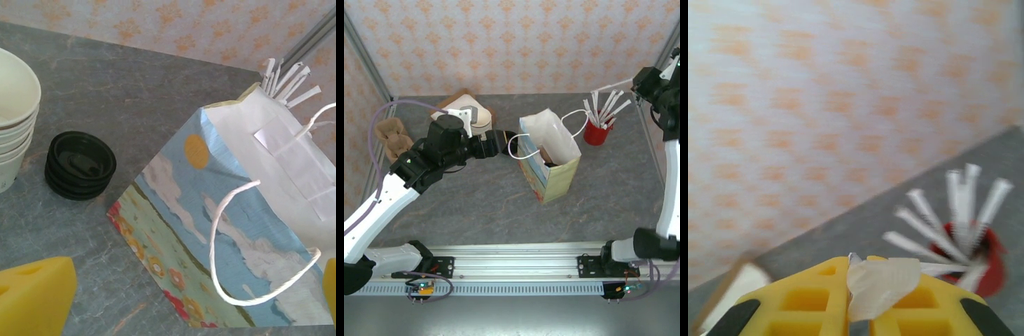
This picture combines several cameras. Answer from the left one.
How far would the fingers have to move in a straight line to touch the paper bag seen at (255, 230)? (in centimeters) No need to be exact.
14 centimeters in a straight line.
